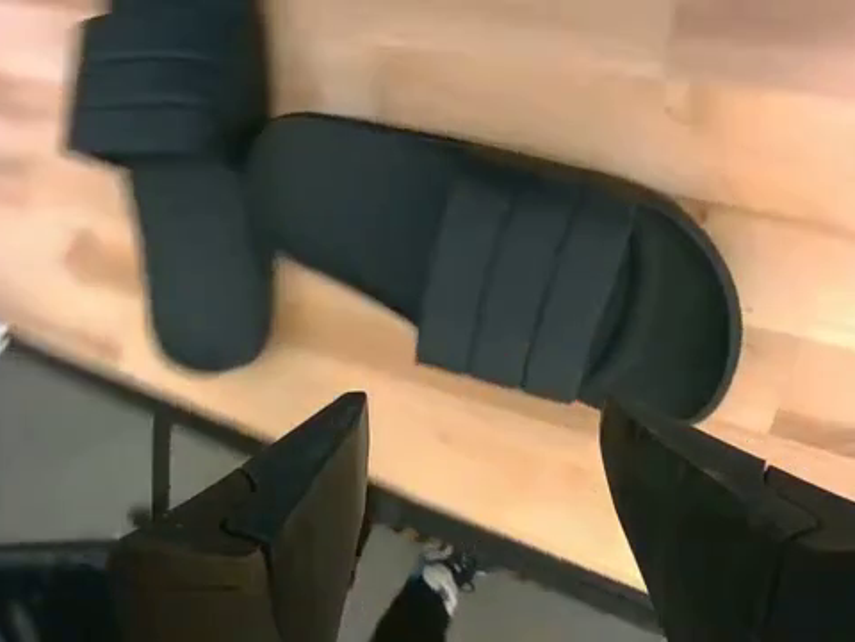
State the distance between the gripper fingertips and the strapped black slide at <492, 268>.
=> 4.6 in
